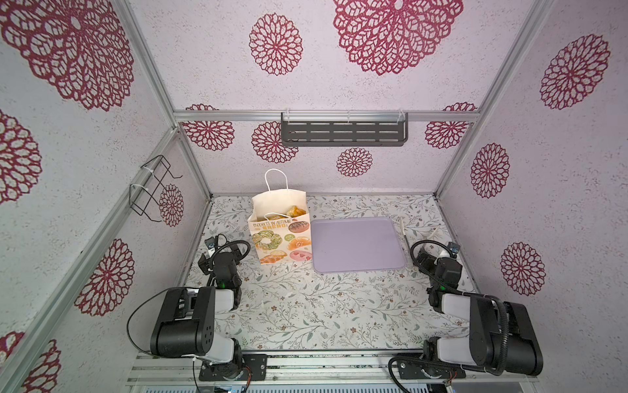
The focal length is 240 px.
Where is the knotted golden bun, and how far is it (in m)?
(294, 212), 0.900 m
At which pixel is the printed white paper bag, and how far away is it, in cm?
(280, 226), 83.0 cm
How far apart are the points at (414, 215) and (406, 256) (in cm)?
23.9
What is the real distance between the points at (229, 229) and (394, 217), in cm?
77.1
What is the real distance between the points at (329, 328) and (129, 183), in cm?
78.6
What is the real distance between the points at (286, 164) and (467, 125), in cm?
78.6
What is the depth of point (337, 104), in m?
0.934
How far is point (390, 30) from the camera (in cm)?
75.5
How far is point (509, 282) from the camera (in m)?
0.848
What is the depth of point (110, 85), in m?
0.670
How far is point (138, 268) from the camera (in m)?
0.788
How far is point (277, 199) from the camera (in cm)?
91.4
